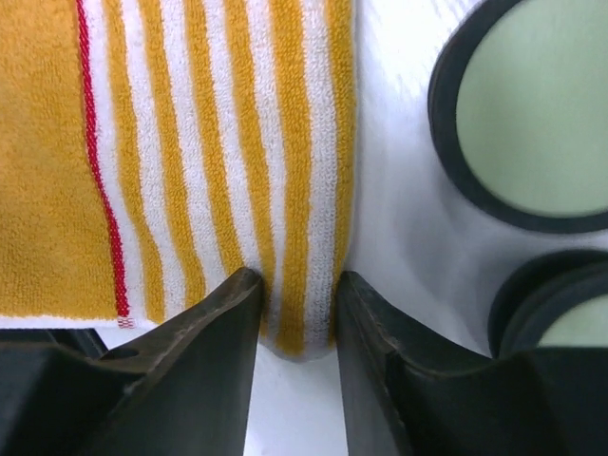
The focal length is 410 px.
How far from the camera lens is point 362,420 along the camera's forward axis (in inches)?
3.61

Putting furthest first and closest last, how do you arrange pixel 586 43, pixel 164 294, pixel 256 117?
1. pixel 164 294
2. pixel 256 117
3. pixel 586 43

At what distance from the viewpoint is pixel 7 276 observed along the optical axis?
167mm

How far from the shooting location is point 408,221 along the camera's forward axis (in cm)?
13.9

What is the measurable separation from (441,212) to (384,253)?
2.4cm

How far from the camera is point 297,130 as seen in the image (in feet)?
0.413

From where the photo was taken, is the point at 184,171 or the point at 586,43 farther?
the point at 184,171

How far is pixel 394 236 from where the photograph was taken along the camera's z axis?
0.465ft

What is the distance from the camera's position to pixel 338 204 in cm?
13.2

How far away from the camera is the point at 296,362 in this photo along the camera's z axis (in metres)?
0.162

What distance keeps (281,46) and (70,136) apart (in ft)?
0.272

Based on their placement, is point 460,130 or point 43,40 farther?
point 43,40

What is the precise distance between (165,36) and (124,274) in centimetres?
8.6

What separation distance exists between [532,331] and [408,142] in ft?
0.224

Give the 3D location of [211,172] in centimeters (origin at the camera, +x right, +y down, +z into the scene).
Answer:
(-3.1, -1.8, 13.7)

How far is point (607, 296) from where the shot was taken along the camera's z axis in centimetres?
8.6

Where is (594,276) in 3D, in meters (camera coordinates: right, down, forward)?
(0.063, 0.011, 0.089)
